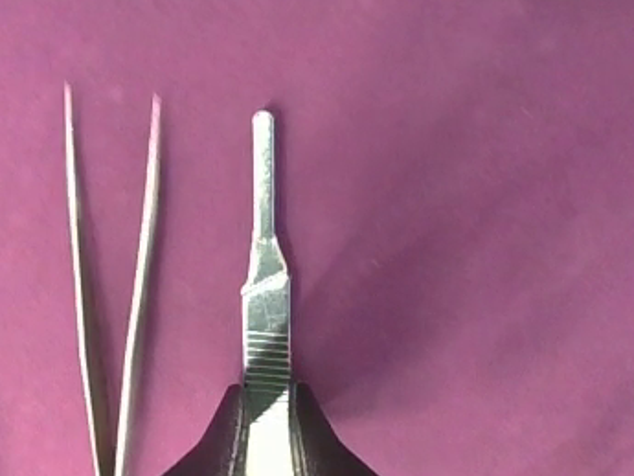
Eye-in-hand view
**Which is at a greater distance from the camera, the spot at (579,11) or the tweezers located at (140,274)? Tell me briefly.**
The farther one is the tweezers located at (140,274).

**At what distance from the camera does the spot at (429,370) appear? Tell me briefly.**
0.143m, roughly.

**I wonder if the spot at (372,24) is further away from the camera than the spot at (127,278). Write 1 for yes and 0 for no.**
0

**i need the depth for the flat steel instrument located at (263,298)
Tell me briefly.**
Somewhere near 0.138m.

**Give me the depth of the spot at (557,94). Tell me briefly.**
Roughly 0.121m from the viewpoint.

**How much distance separates the camera from the spot at (414,324)? Tell me briefly.**
It's roughly 0.139m from the lens.

**Looking at this photo, what's the depth of the spot at (217,192)? Tell me briefly.**
0.132m.

